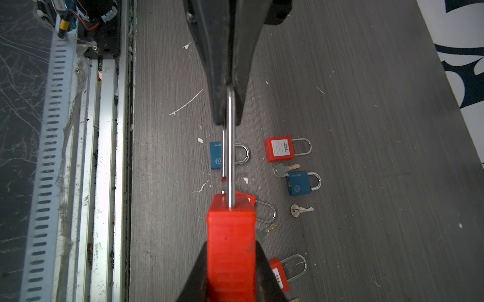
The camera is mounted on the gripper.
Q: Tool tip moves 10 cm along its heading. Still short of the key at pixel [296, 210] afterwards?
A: Yes
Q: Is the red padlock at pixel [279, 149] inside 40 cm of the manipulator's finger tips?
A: Yes
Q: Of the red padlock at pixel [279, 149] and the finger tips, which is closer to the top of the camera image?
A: The red padlock at pixel [279, 149]
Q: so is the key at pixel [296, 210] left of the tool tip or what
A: No
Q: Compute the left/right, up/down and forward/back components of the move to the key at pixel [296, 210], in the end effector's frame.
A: Right by 11.6 cm, down by 12.9 cm, forward by 15.7 cm
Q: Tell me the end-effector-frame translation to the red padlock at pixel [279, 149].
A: Right by 8.9 cm, down by 4.3 cm, forward by 20.7 cm
